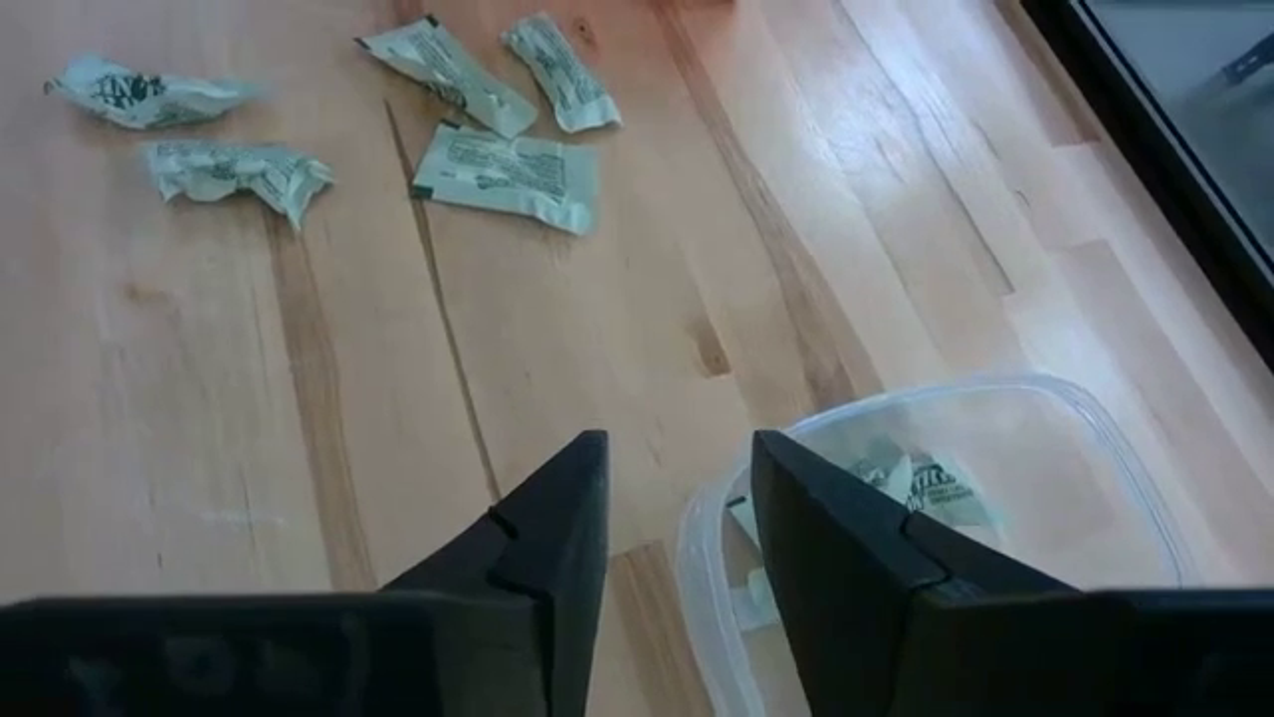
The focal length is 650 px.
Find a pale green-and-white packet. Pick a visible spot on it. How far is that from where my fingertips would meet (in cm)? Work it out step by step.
Where the fingertips would meet: pixel (695, 466), depth ≈ 10.9 cm
Pale green-and-white packet: pixel (524, 176), depth ≈ 22.0 cm
Ahead = object depth - fingertip depth = 22.0 - 10.9 = 11.1 cm
Right of the fingertips ≈ -4.7 cm
Down from the fingertips ≈ -7.9 cm
Distance = √(ahead² + right² + down²) = √(11.1² + (-4.7)² + (-7.9)²) = 14.4 cm
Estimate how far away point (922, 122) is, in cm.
30.1
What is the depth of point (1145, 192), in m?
0.329
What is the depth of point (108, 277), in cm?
17.5
